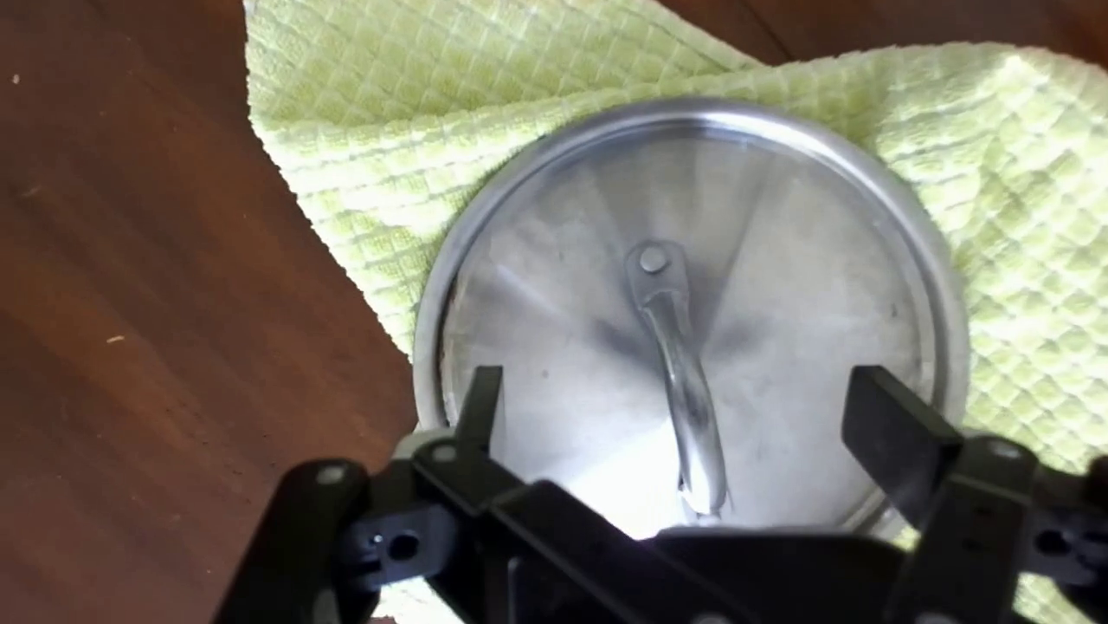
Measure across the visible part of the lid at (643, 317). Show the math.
Actual size ~ 18.7 cm
Edges: (418, 326), (961, 306)
Size in the image = sqrt((961 - 418)**2 + (326 - 306)**2) = 543 px
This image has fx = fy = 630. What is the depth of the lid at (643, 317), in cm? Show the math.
Distance from the camera = focal length * actual size / size in the image = 630 * 18.7 / 543 = 21.7 cm
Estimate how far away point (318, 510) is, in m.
0.098
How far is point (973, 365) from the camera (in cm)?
22.3
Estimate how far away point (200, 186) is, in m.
0.240
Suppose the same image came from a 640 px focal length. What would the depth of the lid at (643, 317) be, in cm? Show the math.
Distance from the camera = focal length * actual size / size in the image = 640 * 18.7 / 543 = 22.0 cm
